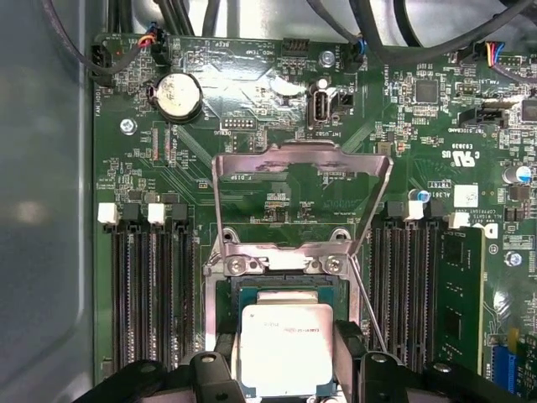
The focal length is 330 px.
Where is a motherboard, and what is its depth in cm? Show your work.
Position in the image: (288, 102)
Endpoints: (315, 42), (315, 342)
Size in pixels = 342 - 42 = 300 px
Real size ~ 14.3 cm
Depth = focal length * real size / size in pixels = 330 * 14.3 / 300 = 15.7 cm
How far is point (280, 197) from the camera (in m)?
0.163
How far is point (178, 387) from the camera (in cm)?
9.6
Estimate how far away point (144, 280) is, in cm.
15.7
